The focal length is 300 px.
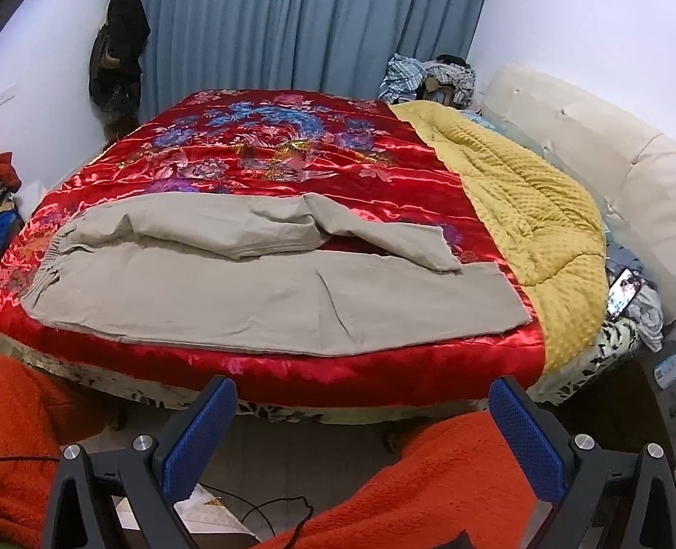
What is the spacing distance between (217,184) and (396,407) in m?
0.60

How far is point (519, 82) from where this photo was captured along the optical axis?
1.12 m

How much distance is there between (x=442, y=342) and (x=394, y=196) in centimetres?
42.5

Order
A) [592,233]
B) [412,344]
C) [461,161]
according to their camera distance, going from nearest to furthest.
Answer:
[412,344] → [592,233] → [461,161]

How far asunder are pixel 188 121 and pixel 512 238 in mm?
1282

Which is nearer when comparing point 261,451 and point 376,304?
point 376,304

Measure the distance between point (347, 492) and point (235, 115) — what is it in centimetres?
141.8

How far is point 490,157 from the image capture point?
3.061 feet

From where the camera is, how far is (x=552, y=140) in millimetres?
898

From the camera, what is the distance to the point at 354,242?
1.779ft

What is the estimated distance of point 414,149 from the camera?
95.8 centimetres

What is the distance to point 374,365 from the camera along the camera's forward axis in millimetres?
370

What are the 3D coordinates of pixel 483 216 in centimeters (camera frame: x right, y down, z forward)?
(38.4, -16.0, 71.7)

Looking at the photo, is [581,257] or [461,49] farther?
[461,49]

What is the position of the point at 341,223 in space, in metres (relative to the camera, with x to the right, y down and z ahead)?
(0.006, -0.091, 0.525)

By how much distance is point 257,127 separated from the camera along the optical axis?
0.96 m

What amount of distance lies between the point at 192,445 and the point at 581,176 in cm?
120.7

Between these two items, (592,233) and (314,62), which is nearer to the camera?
(592,233)

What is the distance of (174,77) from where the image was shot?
1.96m

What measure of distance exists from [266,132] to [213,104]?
66.9 centimetres

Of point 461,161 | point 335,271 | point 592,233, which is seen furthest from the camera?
point 461,161

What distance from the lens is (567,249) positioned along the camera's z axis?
0.52m

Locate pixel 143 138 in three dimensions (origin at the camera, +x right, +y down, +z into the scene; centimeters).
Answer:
(-76.7, -53.5, 88.9)
